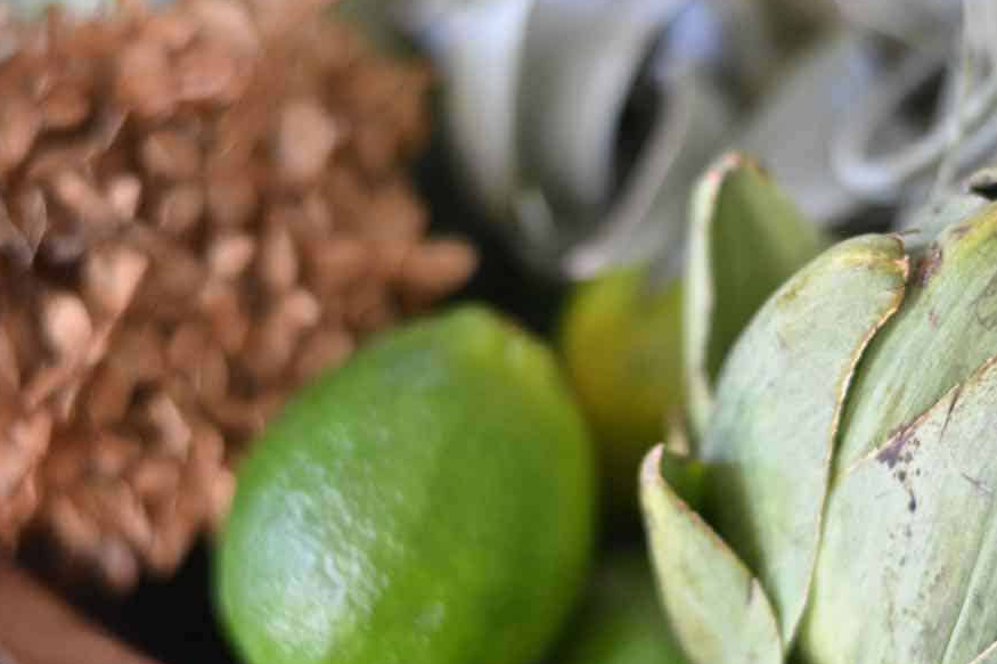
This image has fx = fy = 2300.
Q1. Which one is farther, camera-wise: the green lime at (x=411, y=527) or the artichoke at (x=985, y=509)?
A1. the green lime

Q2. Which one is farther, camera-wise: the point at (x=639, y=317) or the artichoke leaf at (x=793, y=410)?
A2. the point at (x=639, y=317)

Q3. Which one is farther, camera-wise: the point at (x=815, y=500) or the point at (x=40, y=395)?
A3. the point at (x=40, y=395)

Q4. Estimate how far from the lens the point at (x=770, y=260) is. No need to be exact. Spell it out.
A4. thirty-five centimetres

